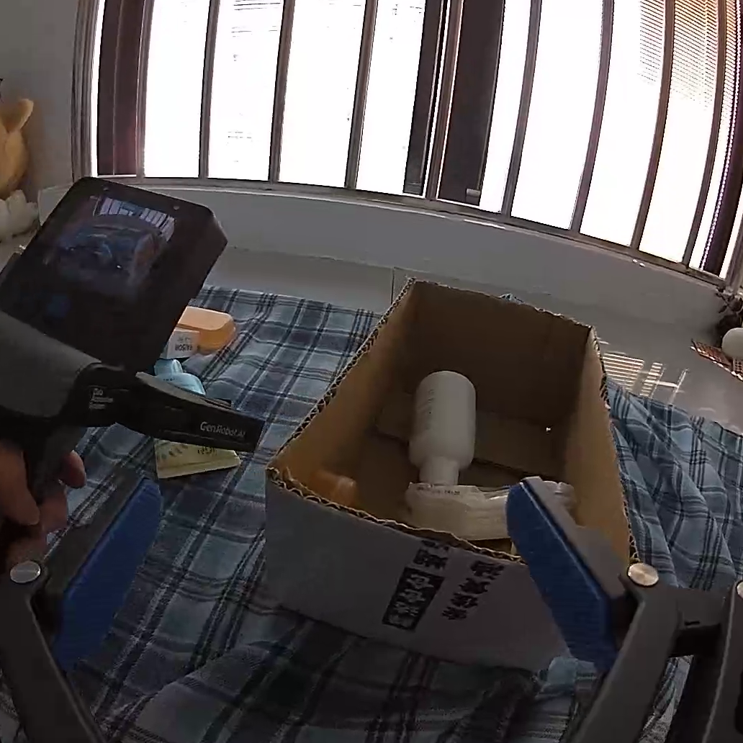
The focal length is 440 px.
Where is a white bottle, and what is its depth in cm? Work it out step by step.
Position in the image: (441, 444)
Edges: (412, 425), (474, 430)
Apparent size = √((474 - 412)² + (430 - 425)²) = 62 px
True size ≈ 3.7 cm
Distance from the camera = focal length × true size / apparent size = 440 × 3.7 / 62 = 26.3 cm
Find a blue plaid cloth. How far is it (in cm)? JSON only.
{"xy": [225, 698], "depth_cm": 13.0}
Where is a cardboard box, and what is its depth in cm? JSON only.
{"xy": [433, 593], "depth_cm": 13.5}
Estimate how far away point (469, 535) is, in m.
0.164
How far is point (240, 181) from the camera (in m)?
0.638
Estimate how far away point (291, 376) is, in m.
0.359
